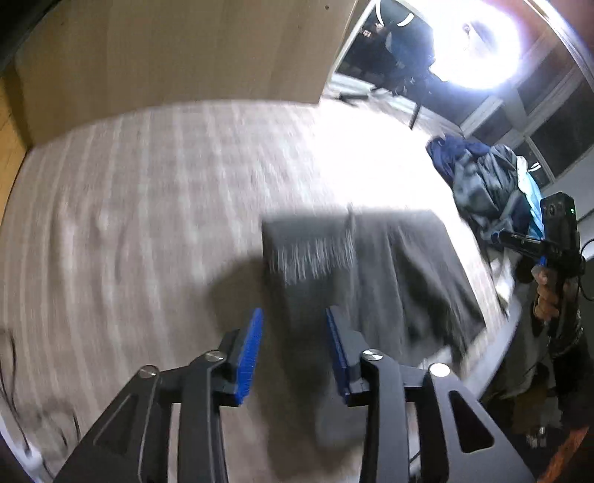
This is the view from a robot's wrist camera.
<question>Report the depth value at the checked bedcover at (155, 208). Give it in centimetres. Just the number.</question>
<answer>19.1</answer>
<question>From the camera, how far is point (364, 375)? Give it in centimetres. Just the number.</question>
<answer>6.7</answer>
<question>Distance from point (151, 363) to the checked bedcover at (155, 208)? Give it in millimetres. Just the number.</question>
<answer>142</answer>
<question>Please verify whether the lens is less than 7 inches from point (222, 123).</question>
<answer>nope</answer>
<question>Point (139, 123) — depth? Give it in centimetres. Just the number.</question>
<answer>21.8</answer>
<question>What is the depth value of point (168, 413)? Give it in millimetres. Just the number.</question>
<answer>54</answer>
